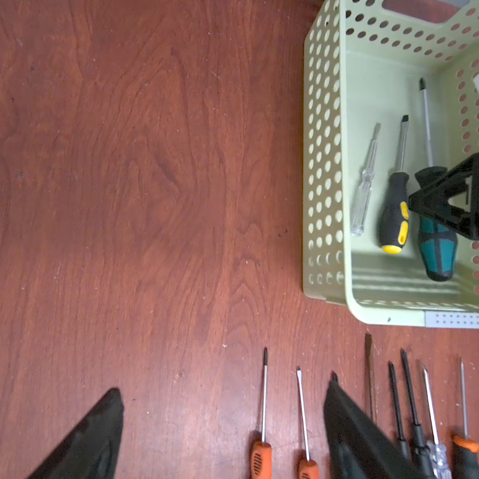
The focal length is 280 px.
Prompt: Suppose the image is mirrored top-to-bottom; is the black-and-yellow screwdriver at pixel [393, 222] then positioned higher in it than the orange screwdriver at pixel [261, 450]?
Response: No

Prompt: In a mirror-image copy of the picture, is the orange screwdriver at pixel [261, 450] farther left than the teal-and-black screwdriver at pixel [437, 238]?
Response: No

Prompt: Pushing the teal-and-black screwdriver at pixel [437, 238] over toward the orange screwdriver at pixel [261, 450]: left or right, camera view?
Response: Left

